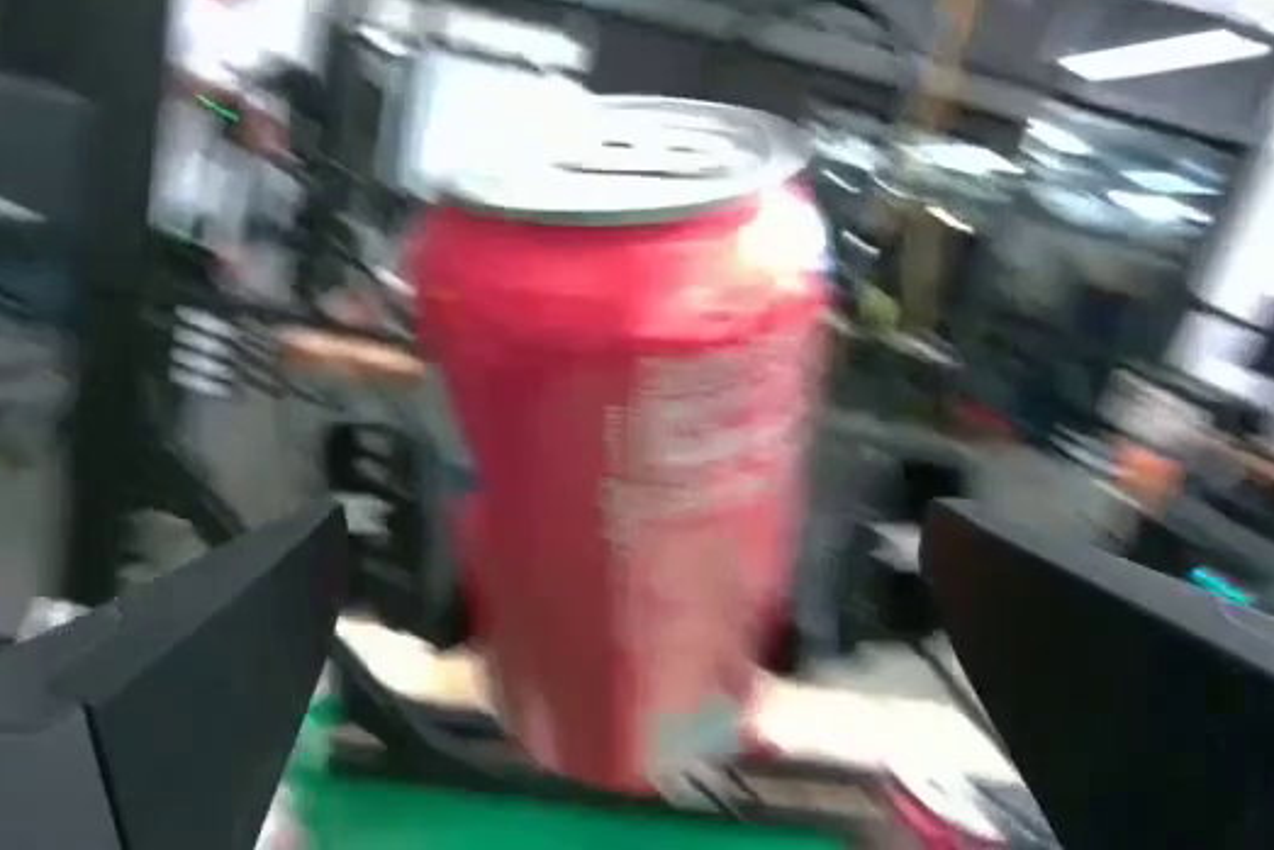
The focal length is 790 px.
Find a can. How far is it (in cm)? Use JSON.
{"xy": [617, 264], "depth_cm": 10.8}
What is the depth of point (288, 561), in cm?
8.8
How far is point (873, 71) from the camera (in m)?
3.79
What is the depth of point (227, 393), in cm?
162.3
